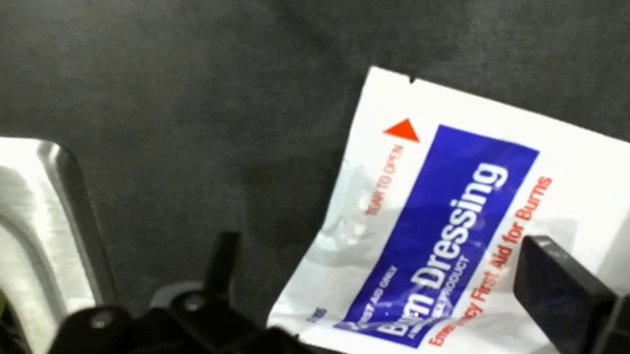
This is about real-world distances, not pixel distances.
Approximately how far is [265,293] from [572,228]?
11.1 cm

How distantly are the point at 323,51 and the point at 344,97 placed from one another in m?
0.016

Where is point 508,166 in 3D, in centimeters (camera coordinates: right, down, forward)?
(6.0, -0.3, 16.0)

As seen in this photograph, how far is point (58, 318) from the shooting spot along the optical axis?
196 millimetres

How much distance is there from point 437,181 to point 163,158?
0.089 m

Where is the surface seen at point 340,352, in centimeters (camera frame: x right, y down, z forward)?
(1.0, 7.0, 19.7)

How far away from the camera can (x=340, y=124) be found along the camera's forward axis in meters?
0.160

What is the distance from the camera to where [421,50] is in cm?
14.9

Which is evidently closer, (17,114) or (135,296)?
(17,114)

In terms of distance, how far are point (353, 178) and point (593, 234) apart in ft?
0.271

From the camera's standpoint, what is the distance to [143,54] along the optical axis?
14.8cm

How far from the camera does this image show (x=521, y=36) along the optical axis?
14.7cm

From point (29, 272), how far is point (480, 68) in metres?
0.173

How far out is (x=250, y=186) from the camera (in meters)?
0.171

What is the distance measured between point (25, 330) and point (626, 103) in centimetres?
23.4

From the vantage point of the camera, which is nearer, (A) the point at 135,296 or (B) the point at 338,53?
(B) the point at 338,53

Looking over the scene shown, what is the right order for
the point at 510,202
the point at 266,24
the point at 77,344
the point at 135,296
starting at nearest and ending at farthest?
the point at 77,344 → the point at 266,24 → the point at 510,202 → the point at 135,296

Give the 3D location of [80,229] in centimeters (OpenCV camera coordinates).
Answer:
(-8.4, 1.9, 17.5)

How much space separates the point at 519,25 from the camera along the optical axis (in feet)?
0.477

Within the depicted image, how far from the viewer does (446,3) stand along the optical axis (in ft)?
0.468

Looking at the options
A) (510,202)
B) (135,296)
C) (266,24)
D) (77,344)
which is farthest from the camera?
(135,296)

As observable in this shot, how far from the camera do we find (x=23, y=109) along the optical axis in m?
0.156
